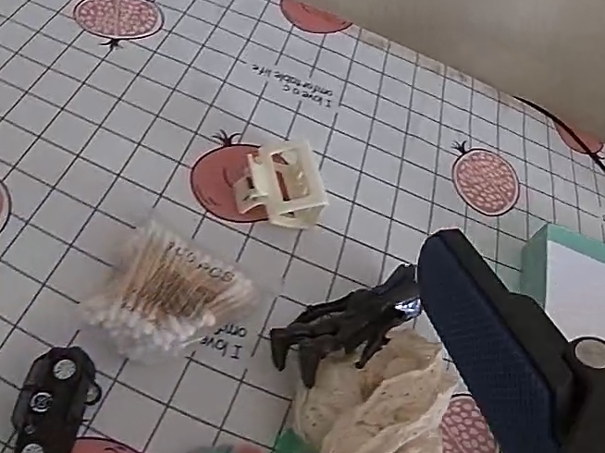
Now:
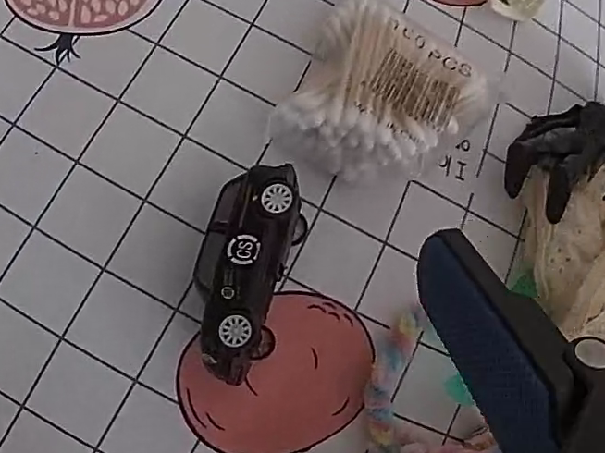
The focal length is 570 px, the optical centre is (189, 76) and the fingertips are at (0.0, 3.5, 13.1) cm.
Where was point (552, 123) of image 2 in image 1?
[324, 309]
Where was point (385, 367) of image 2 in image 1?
out of view
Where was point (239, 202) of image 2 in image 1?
[41, 371]
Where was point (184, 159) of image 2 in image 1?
[14, 341]
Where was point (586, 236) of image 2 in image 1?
[338, 396]
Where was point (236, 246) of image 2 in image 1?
[37, 399]
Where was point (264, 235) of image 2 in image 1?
[56, 393]
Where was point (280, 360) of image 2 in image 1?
out of view
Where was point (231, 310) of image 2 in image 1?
[30, 441]
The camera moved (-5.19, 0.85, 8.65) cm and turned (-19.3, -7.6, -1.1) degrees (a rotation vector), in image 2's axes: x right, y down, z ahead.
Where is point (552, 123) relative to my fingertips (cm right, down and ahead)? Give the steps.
Match in image 1: (324, 309)
Lens distortion: too large to triangulate
Depth by eye: about 21.6 cm
Right of the camera: about 16.2 cm
Down from the camera: about 2.1 cm
Offset = (right, down, depth) - fingertips = (16.2, 2.1, 21.6) - (0.0, 3.5, 13.1) = (16.2, -1.4, 8.5) cm
Is that point where the fingertips would close? no
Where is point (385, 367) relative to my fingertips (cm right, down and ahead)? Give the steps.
Match in image 1: out of view, so can't triangulate
Depth by eye: about 17.1 cm
Right of the camera: about 6.8 cm
Down from the camera: about 10.1 cm
Offset = (right, down, depth) - fingertips = (6.8, 10.1, 17.1) - (0.0, 3.5, 13.1) = (6.8, 6.6, 4.0) cm
Is that point where the fingertips would close? no
